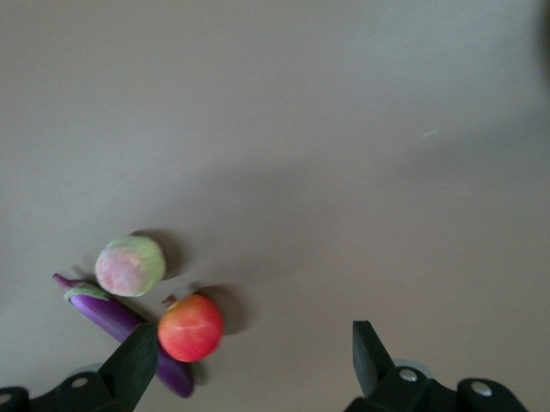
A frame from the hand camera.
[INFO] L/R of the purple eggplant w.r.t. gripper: Left.
